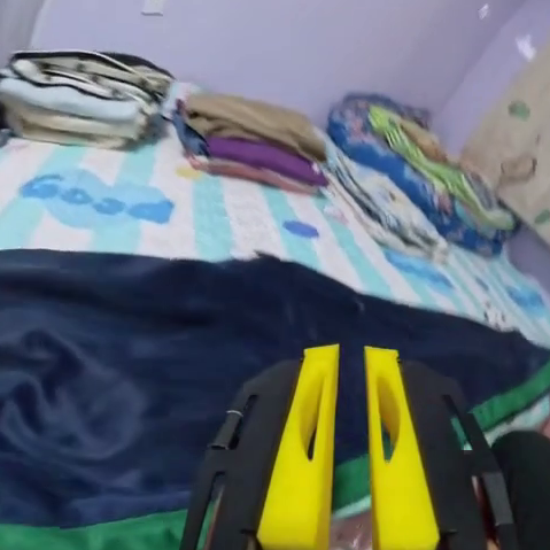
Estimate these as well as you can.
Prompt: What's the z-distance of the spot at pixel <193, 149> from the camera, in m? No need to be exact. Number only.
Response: 1.09

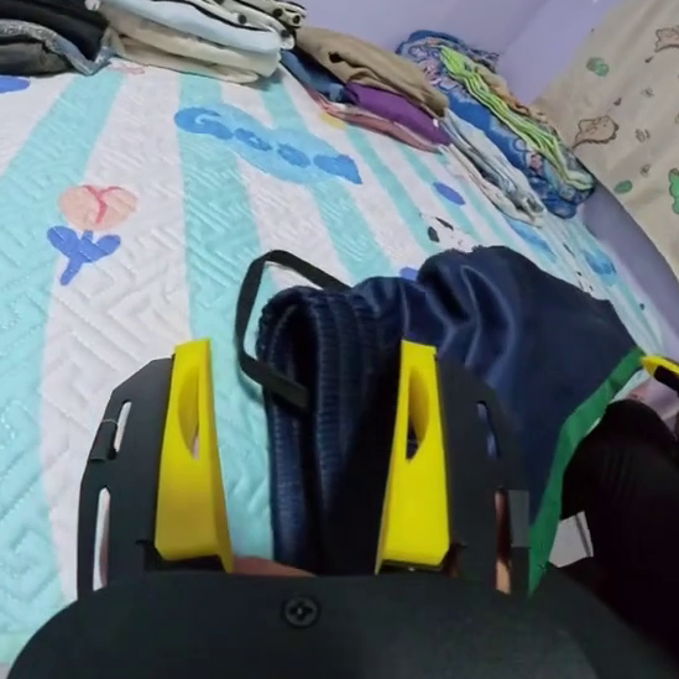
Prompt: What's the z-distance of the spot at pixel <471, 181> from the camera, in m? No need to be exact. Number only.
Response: 1.22

